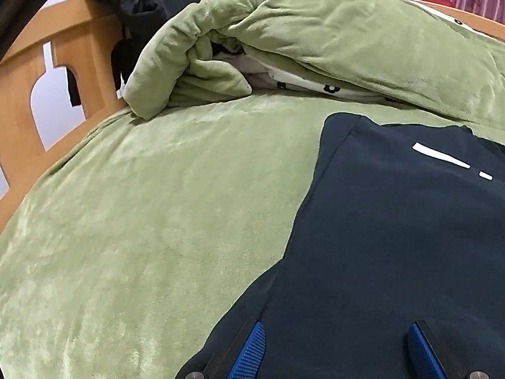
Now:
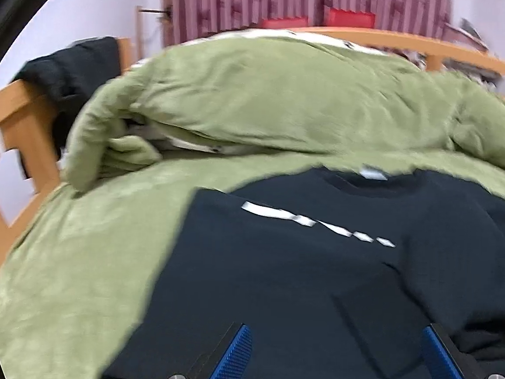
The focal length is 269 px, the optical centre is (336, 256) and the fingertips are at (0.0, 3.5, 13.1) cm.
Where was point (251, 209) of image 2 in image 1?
[421, 150]
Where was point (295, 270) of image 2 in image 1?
[500, 227]
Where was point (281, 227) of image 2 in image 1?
[467, 176]
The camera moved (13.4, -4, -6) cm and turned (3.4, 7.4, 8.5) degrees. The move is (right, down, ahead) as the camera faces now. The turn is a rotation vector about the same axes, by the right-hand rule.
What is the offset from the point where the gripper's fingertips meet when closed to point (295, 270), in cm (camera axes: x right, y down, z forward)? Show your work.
Match in image 1: (500, 227)
Lens distortion: too large to triangulate
Depth by eye ≈ 25.0 cm
Right of the camera = (x - centre x) × depth / focal length = (295 - 336) × 25.0 / 269 = -3.8 cm
Down from the camera = (y - centre y) × depth / focal length = (270 - 256) × 25.0 / 269 = 1.3 cm
From the fingertips = (right, down, depth) - fingertips = (-3.8, 1.3, 25.0) - (0.0, 3.5, 13.1) = (-3.8, -2.2, 11.9) cm
Between the fingers? no
